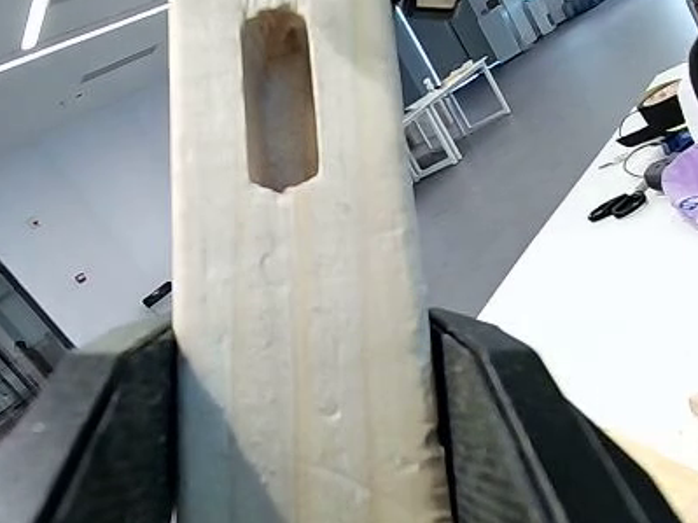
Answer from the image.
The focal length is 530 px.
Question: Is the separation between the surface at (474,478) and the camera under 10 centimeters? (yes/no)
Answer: Yes.

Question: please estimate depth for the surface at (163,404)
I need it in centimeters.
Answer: Approximately 7.3 centimeters.

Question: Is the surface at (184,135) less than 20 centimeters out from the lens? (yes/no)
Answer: Yes.

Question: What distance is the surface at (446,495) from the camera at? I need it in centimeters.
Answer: 7.3 centimeters.

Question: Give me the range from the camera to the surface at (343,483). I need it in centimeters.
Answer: Approximately 7.3 centimeters.

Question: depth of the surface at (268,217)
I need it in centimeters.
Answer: It's roughly 8.6 centimeters from the lens.

